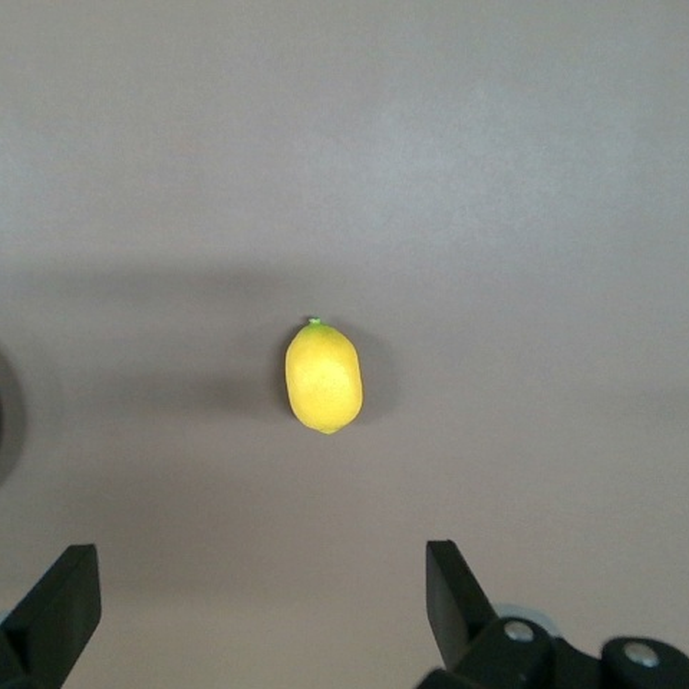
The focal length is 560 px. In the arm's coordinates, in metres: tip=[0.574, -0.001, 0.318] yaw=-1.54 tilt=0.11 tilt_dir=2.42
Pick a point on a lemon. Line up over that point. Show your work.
Lemon: at (320, 359)
Where the gripper would land: (309, 357)
Offset right in the image ≈ 0.009 m
Offset up in the image ≈ -0.002 m
Image right, in the arm's axes = (cos(yaw), sin(yaw)) = (cos(-1.54), sin(-1.54)) = (0.031, -1.000)
Image up, in the arm's axes = (-sin(yaw), cos(yaw)) = (1.000, 0.031)
Move = offset right · image right + offset up · image up = 0.009 · (0.031, -1.000) + (-0.002) · (1.000, 0.031) = (-0.002, -0.009) m
Target = tip + move = (0.574, -0.001) + (-0.002, -0.009) = (0.572, -0.010) m
Distance to move = √((-0.002)² + (-0.009)²) = 0.009 m
Lined up before moving (within 0.02 m)? 0.009 < 0.02, so yes
